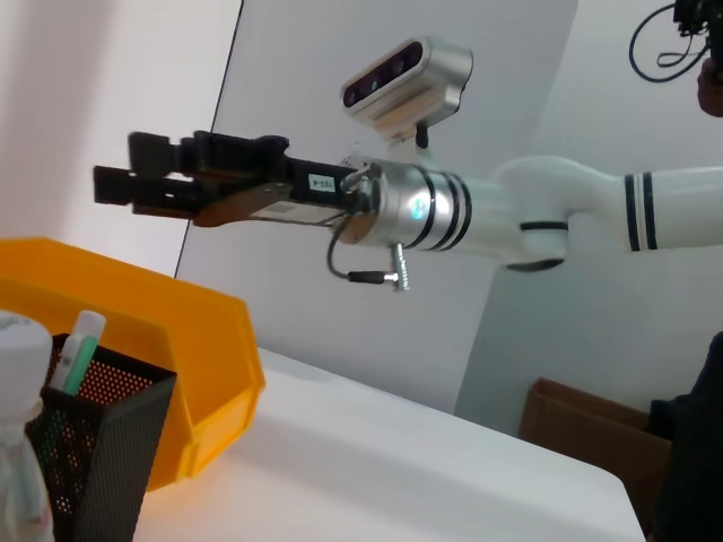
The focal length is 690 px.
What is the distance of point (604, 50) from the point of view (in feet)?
7.814

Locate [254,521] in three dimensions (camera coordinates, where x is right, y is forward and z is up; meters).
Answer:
(-0.066, 0.459, -0.164)

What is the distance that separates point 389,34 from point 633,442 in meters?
1.982

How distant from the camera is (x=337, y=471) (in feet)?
1.871

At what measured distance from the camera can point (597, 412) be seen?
2.643 m

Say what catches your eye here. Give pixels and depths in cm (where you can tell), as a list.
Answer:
- pen holder [96,453]: 30.9 cm
- trash can [170,339]

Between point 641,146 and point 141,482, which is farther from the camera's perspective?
point 641,146

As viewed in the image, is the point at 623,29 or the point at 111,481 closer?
the point at 111,481

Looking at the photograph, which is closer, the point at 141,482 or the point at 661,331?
the point at 141,482

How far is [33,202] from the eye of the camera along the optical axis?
2.019 feet

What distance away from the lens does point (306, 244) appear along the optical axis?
2.888 ft

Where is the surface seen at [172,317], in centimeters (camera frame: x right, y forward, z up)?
(-14.2, 54.1, -3.4)

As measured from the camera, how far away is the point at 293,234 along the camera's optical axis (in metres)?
0.882

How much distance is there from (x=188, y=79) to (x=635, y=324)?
2.223 m

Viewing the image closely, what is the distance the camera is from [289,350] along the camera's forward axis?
0.893 m

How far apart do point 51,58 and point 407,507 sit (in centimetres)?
47.3

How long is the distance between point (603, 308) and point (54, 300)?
2.463m

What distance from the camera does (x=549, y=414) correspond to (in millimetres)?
2401
